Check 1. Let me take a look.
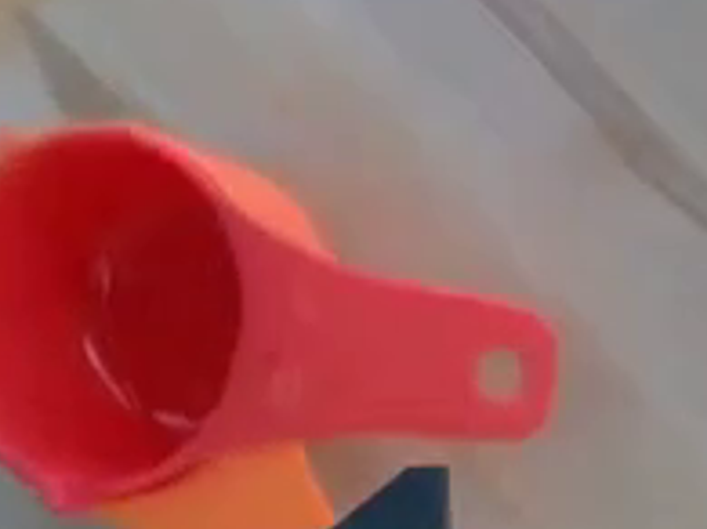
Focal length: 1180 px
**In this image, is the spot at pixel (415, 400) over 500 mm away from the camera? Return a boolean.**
False

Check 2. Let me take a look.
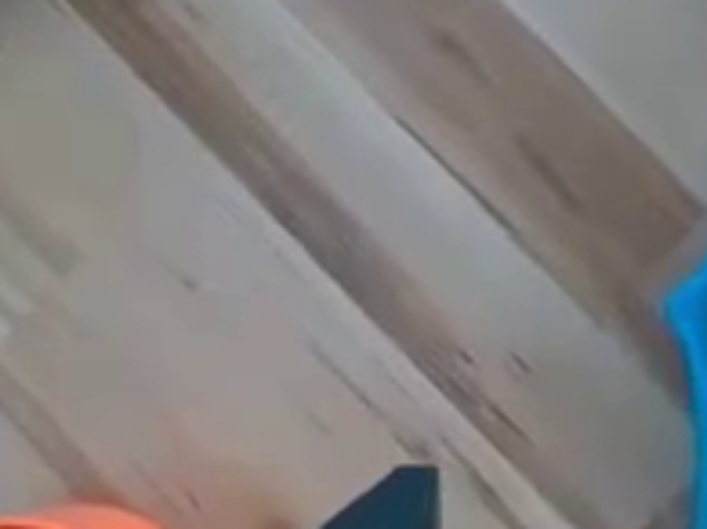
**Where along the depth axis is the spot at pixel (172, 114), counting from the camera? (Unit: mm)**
348 mm.

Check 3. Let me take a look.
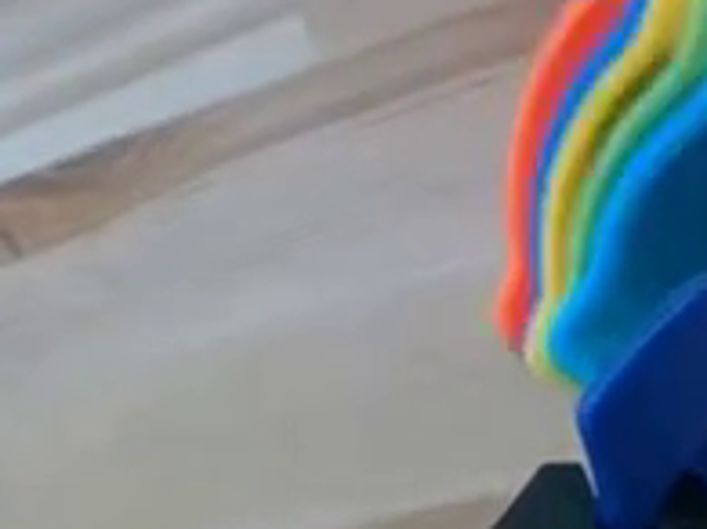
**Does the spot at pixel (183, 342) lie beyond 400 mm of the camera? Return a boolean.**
False

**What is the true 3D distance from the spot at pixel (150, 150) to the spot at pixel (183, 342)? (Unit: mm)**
42 mm.

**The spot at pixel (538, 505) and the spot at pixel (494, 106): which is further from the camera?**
The spot at pixel (494, 106).

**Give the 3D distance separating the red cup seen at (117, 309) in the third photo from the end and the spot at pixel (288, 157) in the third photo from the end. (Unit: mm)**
58 mm.

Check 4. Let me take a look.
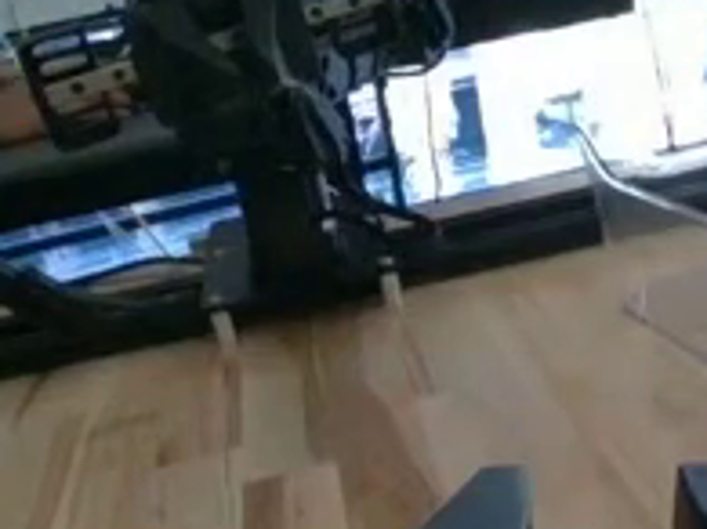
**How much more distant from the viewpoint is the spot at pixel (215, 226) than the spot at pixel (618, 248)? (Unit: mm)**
137 mm.

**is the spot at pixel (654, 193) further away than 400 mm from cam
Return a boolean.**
True

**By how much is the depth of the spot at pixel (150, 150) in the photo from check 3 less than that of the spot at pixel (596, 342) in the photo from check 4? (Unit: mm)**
384 mm.

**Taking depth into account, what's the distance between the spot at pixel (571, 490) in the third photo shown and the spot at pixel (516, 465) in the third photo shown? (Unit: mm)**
141 mm.

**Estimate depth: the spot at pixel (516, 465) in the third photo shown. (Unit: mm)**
235 mm.

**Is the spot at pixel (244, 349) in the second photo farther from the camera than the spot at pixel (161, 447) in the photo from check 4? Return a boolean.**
False

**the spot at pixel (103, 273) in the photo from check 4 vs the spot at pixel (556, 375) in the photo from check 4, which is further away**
The spot at pixel (103, 273) in the photo from check 4.

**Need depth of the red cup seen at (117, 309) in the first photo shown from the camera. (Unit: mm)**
302 mm.

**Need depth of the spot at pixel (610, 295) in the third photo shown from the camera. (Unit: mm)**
134 mm.

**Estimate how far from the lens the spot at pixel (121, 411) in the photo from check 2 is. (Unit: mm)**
349 mm.

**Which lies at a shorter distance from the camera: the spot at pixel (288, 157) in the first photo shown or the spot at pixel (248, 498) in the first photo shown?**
The spot at pixel (248, 498) in the first photo shown.

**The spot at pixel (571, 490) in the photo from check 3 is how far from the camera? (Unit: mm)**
96 mm.

